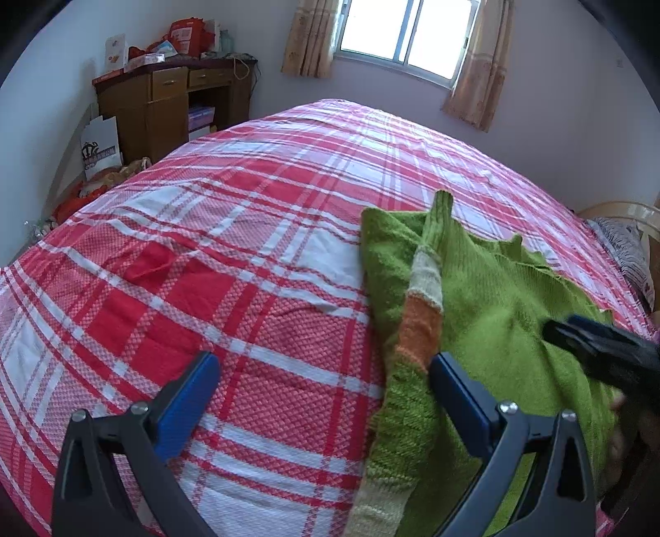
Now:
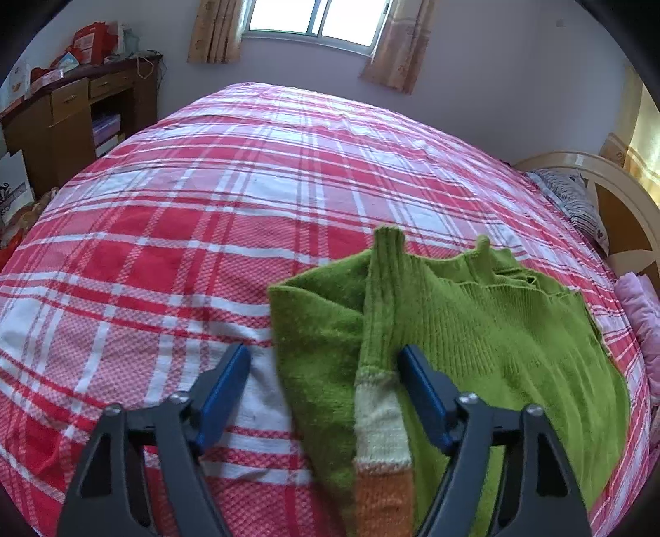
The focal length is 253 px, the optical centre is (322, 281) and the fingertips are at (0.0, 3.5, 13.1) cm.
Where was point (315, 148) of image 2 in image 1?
[396, 158]
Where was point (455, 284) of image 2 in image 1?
[487, 252]
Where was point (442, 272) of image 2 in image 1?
[479, 243]
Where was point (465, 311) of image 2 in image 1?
[492, 267]
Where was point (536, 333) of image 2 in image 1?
[555, 309]
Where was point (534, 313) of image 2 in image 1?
[554, 298]
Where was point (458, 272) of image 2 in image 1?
[491, 249]
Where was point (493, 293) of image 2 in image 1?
[518, 268]
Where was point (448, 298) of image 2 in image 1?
[479, 254]
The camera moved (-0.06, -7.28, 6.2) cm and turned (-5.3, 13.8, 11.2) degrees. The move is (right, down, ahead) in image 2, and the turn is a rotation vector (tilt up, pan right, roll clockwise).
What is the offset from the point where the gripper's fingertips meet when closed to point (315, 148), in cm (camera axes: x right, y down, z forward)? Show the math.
In image 1: (396, 158)
Lens distortion: too large to triangulate
Depth ≈ 29.0 cm
Right of the camera ≈ -0.9 cm
Down from the camera ≈ -16.8 cm
From the fingertips = (right, down, depth) - fingertips = (-0.9, -16.8, 29.0) - (0.0, 3.5, 13.1) = (-0.9, -20.3, 15.9) cm
If I closed now, would that point be between the fingertips? no
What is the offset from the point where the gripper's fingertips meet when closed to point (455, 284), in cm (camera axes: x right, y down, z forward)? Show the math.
In image 1: (487, 252)
Lens distortion: too large to triangulate
Depth ≈ 15.5 cm
Right of the camera ≈ 9.0 cm
Down from the camera ≈ 0.2 cm
From the fingertips = (right, down, depth) - fingertips = (9.0, 0.2, 15.5) - (0.0, 3.5, 13.1) = (9.0, -3.3, 2.4) cm
If I closed now, would that point be between the fingertips? no
